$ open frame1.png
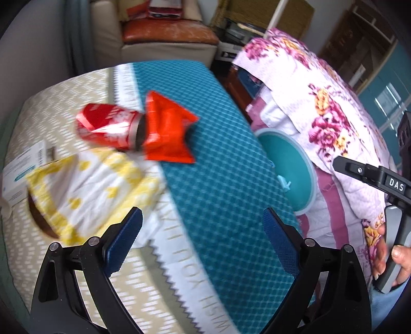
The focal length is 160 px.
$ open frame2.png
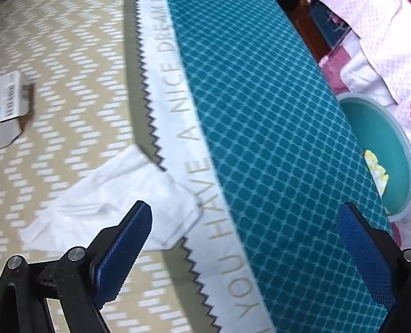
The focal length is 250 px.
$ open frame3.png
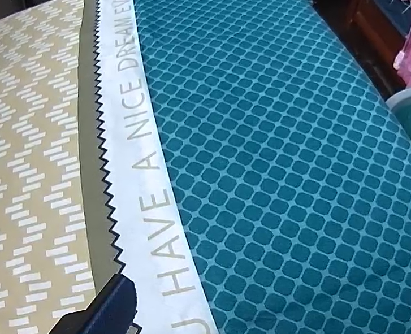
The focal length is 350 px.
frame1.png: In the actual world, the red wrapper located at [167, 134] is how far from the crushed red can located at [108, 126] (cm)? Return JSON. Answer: {"result_cm": 7.7}
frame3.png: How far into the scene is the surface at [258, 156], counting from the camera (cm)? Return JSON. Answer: {"result_cm": 23.6}
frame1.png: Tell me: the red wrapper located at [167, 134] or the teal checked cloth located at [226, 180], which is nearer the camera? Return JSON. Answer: {"result": "red wrapper"}
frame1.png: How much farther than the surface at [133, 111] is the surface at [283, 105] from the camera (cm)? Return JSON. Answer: {"result_cm": 29.5}
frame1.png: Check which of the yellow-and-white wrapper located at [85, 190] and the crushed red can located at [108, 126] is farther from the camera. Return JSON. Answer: {"result": "crushed red can"}
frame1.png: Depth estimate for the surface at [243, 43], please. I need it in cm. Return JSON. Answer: {"result_cm": 114.9}
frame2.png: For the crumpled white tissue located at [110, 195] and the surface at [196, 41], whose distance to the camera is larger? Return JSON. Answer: {"result": "surface at [196, 41]"}
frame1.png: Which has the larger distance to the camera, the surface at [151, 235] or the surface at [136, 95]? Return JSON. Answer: {"result": "surface at [136, 95]"}
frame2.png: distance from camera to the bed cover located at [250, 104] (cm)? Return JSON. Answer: {"result_cm": 24.4}
